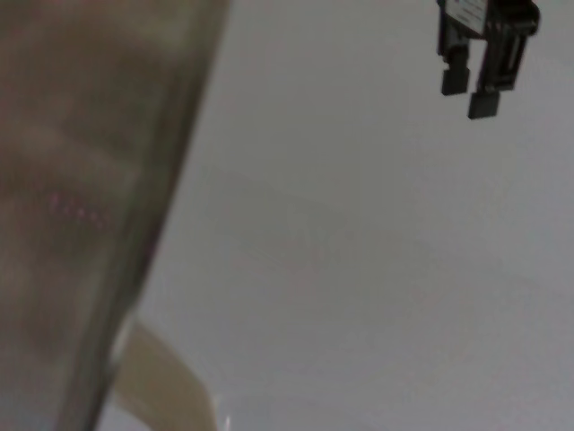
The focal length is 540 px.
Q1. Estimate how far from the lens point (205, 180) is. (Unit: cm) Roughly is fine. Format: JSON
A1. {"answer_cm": 48}

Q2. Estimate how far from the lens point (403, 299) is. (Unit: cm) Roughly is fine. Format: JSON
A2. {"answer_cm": 46}

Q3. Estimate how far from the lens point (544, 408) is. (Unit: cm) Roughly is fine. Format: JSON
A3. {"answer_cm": 45}

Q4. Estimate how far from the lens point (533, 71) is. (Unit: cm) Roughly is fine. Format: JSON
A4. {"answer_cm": 49}

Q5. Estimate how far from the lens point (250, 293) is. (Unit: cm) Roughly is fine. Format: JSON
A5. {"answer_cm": 47}

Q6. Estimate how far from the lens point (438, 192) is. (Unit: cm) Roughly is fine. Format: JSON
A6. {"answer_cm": 48}

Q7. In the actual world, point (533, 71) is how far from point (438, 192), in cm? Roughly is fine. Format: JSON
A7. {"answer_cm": 14}

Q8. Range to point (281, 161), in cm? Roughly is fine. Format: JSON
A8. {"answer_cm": 48}

